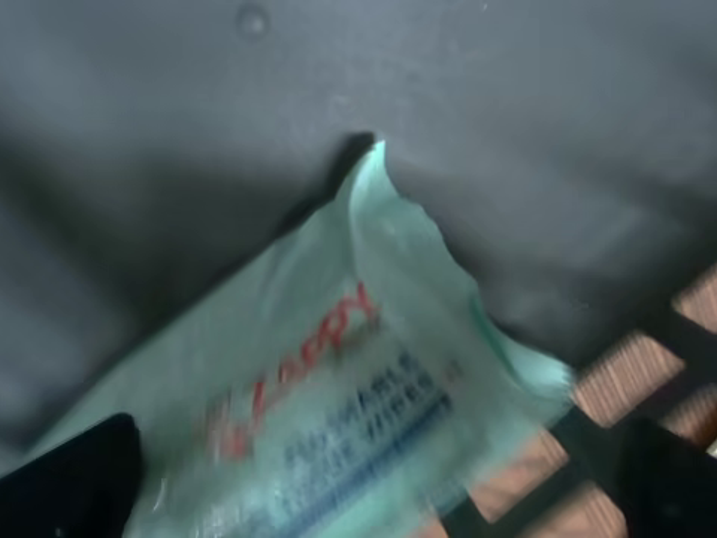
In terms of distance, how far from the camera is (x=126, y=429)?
3.63 inches

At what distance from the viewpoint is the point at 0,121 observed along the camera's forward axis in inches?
3.99

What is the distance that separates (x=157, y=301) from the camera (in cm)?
12.1

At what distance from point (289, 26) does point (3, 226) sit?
0.08m

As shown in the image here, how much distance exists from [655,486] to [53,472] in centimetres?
9.3

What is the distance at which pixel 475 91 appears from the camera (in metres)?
0.12

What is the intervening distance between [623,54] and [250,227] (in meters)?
0.11

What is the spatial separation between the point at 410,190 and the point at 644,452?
7.7 centimetres

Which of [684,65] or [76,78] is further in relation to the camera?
[684,65]

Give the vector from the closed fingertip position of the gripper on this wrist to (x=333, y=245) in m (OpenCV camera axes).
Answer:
(-0.008, -0.040, 0.025)

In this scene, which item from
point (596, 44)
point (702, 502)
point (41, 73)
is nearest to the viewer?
point (702, 502)

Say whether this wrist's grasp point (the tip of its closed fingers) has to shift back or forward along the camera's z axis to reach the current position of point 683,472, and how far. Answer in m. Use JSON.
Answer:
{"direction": "back", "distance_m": 0.024}

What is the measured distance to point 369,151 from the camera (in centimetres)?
12.0

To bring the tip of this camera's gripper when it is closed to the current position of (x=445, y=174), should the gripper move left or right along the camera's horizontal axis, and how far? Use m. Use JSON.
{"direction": "right", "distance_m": 0.021}

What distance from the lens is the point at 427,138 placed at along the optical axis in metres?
0.12

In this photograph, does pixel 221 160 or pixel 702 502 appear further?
pixel 221 160

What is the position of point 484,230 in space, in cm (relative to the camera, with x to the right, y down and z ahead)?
(3.5, -1.0, 13.3)

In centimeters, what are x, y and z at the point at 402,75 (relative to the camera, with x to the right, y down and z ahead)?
(1.1, -4.6, 11.6)

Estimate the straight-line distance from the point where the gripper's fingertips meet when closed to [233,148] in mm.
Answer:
72

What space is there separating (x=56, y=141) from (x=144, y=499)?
0.08 metres

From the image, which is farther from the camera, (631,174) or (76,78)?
(631,174)

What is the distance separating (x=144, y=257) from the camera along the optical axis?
11.7 cm

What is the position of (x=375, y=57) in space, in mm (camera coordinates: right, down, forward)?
(4, -50, 114)

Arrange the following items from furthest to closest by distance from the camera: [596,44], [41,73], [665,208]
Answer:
[665,208] > [596,44] > [41,73]

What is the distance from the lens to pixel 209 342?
0.12 meters

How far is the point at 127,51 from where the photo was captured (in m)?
0.10
